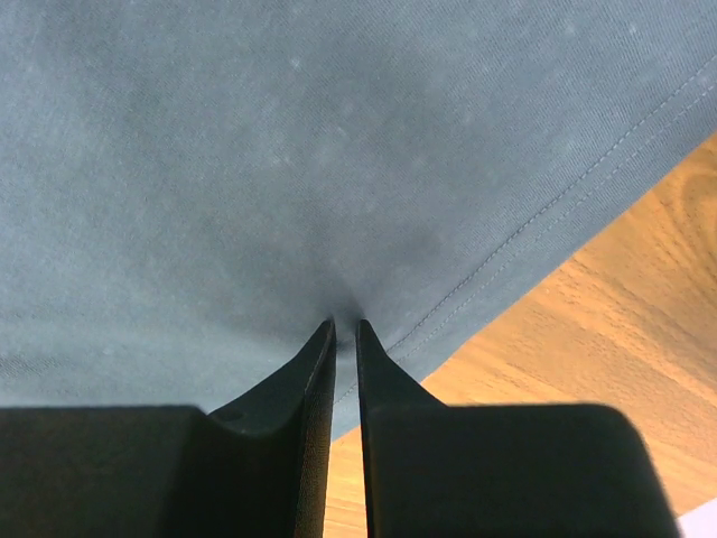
front-most of the spot at pixel (x=63, y=101), the spot at pixel (x=622, y=209):
the spot at pixel (x=63, y=101)
front-most of the spot at pixel (x=464, y=111), the spot at pixel (x=160, y=289):
the spot at pixel (x=464, y=111)
front-most of the spot at pixel (x=583, y=368), the spot at pixel (x=235, y=132):
the spot at pixel (x=235, y=132)
Distance (the spot at pixel (x=93, y=27), the spot at pixel (x=160, y=289)):
0.07 m
depth to the spot at pixel (x=93, y=27):
0.10 m
